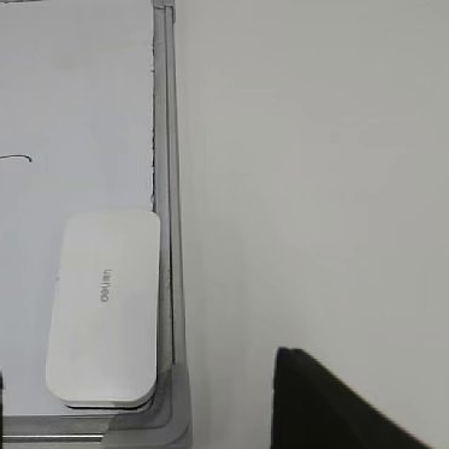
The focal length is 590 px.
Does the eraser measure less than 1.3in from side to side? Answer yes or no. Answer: no
